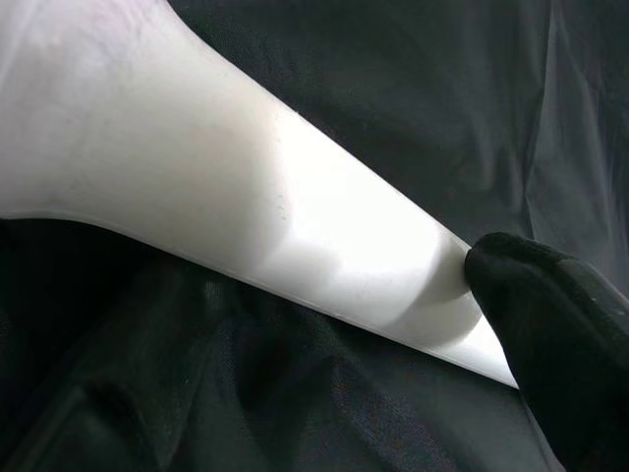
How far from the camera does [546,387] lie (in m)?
0.07

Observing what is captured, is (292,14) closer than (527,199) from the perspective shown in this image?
Yes

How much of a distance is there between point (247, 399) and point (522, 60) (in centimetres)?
20.7

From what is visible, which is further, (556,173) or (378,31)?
(556,173)

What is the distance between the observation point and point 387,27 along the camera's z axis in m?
0.14

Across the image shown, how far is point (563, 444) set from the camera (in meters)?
0.06

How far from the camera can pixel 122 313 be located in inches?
2.42

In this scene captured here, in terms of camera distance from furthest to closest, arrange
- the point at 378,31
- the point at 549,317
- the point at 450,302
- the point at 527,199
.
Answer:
the point at 527,199, the point at 378,31, the point at 450,302, the point at 549,317

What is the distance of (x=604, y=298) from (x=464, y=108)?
4.59 inches

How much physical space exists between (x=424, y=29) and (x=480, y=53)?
3.9cm

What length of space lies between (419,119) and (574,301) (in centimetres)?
9.5

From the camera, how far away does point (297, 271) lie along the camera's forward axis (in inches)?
3.00

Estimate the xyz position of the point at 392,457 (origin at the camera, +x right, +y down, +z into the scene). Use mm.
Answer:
(21, 62, 109)

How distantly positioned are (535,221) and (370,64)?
116mm

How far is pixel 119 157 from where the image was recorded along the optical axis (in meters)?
0.06

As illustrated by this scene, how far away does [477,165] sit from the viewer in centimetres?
16.0

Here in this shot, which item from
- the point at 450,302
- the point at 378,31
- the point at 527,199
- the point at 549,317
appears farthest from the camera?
the point at 527,199

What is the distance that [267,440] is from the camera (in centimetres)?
9.9

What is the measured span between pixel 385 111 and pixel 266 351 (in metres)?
0.08

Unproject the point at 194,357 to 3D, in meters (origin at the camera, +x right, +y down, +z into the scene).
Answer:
(-0.022, 0.022, 0.069)

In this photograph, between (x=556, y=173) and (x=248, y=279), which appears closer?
(x=248, y=279)

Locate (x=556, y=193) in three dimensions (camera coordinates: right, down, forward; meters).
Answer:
(0.125, -0.021, 0.207)

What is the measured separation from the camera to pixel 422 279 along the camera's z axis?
90 mm
